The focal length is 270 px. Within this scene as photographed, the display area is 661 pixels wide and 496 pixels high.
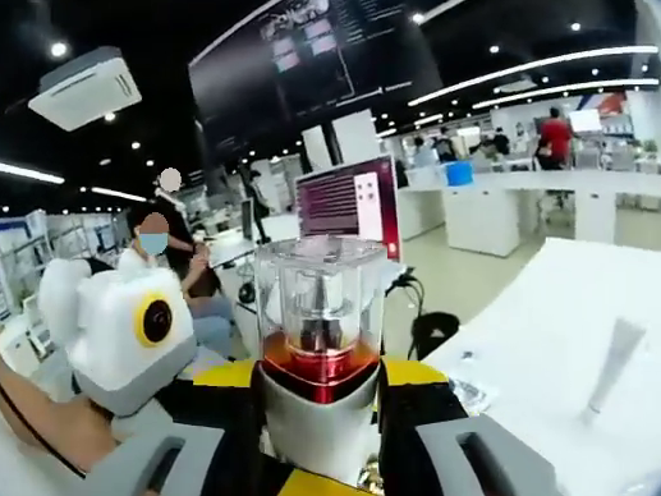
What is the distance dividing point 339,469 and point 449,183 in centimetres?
321.9

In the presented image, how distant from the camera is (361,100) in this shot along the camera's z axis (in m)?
0.459

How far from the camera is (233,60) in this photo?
0.521 meters

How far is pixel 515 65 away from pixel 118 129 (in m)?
6.775

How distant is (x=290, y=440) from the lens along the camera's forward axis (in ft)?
0.291

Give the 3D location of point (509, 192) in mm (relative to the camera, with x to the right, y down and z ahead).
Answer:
(1864, -563, 2321)

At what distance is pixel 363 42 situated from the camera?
1.315ft

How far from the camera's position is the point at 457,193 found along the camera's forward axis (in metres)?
2.724

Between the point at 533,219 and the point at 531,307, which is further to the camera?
the point at 533,219

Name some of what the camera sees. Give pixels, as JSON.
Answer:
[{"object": "white tube", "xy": [614, 362]}]

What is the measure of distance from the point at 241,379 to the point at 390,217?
501 millimetres

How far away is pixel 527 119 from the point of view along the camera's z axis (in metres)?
4.098

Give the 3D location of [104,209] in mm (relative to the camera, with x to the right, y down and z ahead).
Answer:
(-4253, -718, 3741)

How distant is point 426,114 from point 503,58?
7.663 feet

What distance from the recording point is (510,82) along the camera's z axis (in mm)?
4028

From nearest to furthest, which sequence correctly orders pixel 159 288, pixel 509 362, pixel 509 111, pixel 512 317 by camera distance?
pixel 159 288
pixel 509 362
pixel 512 317
pixel 509 111

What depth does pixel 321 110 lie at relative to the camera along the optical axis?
501 mm

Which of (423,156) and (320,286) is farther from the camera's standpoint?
(423,156)
